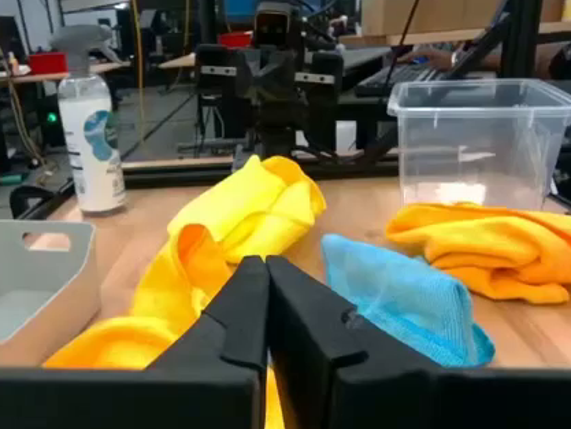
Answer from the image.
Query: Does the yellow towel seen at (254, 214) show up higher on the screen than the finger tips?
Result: yes
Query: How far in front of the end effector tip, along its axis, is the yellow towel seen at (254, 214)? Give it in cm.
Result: 38.4 cm
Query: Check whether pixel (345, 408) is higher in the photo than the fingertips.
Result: no
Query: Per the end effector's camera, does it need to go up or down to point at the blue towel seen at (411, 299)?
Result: down
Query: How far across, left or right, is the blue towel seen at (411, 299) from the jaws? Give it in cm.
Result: right by 11.7 cm
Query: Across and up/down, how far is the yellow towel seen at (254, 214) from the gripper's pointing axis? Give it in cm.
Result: right by 2.1 cm and down by 12.8 cm
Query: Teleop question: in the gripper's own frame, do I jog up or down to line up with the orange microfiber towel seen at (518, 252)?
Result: down
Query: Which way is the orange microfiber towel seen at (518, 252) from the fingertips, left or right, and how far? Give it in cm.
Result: right by 24.2 cm
